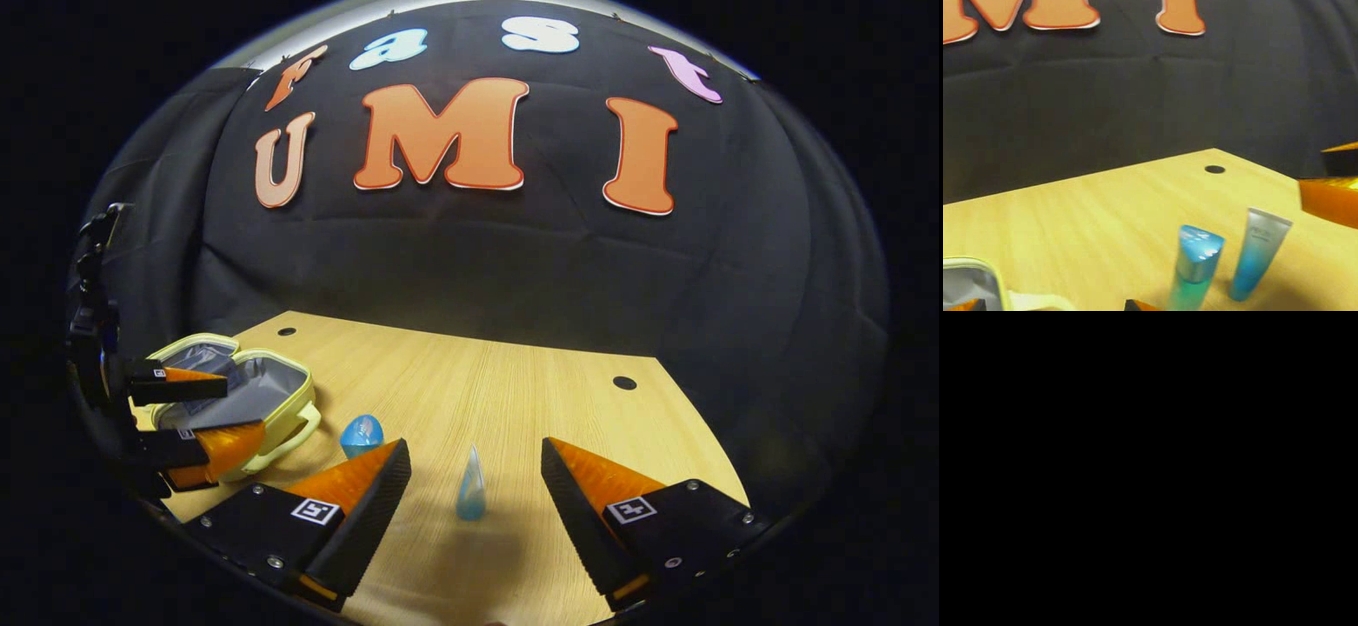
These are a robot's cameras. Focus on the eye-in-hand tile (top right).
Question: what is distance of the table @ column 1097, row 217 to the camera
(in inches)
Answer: Estimated at 19.5 inches.

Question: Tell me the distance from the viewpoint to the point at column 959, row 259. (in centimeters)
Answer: Maybe 24.3 centimeters.

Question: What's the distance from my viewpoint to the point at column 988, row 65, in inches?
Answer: Maybe 17.8 inches.

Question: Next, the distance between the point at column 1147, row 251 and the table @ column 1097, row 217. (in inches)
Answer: Around 5.6 inches, point to point.

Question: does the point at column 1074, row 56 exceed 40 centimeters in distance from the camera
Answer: yes

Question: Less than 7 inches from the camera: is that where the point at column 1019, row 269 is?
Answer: no

